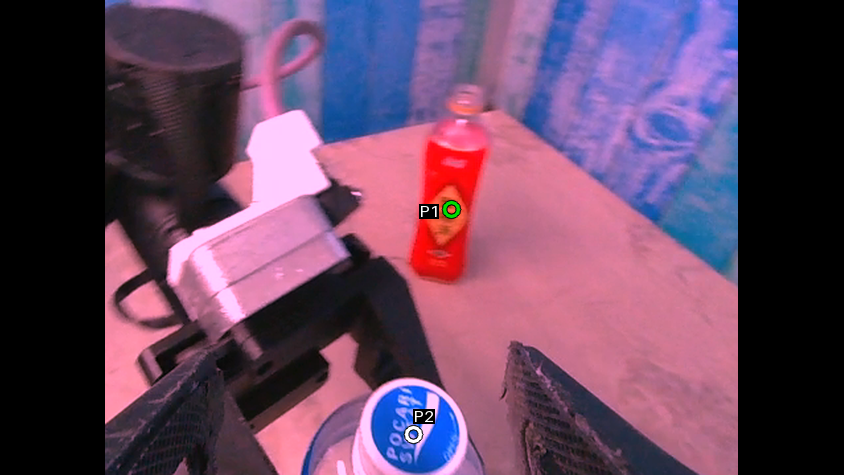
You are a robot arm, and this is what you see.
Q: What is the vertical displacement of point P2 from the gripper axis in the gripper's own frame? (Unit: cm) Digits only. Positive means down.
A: 4.7
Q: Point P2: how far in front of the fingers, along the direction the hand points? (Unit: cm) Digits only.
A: 2.4
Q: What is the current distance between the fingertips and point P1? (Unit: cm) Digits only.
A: 41.6
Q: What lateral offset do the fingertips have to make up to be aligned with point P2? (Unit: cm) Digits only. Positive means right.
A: 1.4
